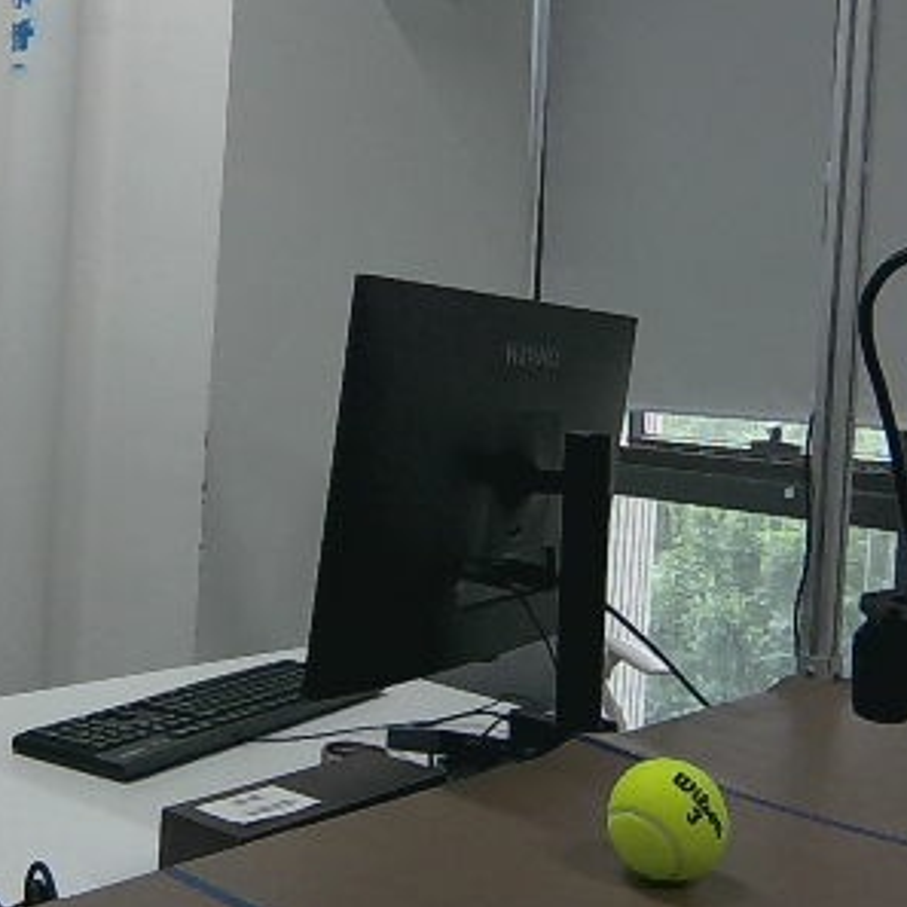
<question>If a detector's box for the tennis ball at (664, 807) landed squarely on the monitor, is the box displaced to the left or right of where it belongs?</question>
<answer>Left.</answer>
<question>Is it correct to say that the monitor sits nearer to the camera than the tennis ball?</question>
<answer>No.</answer>
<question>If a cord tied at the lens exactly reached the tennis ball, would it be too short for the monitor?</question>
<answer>Yes.</answer>
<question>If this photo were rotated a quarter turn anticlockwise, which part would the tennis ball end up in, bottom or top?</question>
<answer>Top.</answer>
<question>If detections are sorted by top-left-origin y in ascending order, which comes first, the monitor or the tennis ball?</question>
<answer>The monitor.</answer>
